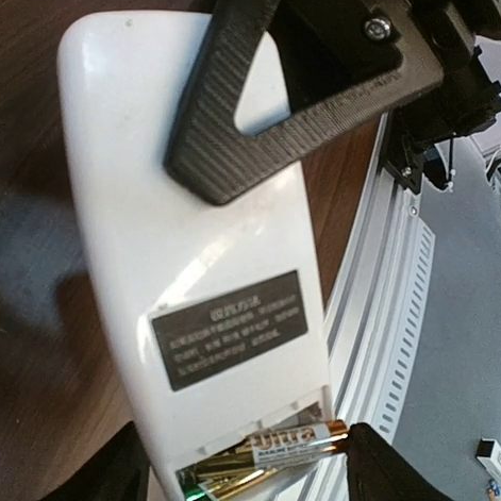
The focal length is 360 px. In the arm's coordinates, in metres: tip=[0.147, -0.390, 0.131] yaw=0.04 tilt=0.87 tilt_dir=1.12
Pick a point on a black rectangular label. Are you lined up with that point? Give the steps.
Black rectangular label: at (210, 336)
Where the gripper would land if lowered straight down: (247, 441)
Error right in the picture ≈ -0.021 m
Error up in the picture ≈ 0.029 m
Picture right, in the arm's axes = (cos(yaw), sin(yaw)) = (cos(0.04), sin(0.04)) = (0.999, 0.040)
Picture up, in the arm's axes = (-sin(yaw), cos(yaw)) = (-0.040, 0.999)
Move = error right × picture right + error up × picture up = -0.021 × (0.999, 0.040) + 0.029 × (-0.040, 0.999) = (-0.022, 0.028) m
New position = tip + move = (0.147, -0.390) + (-0.022, 0.028) = (0.125, -0.362) m
Distance to move = √((-0.022)² + 0.028²) = 0.036 m
Lined up (within 0.02 m)? 0.036 ≥ 0.02, so no
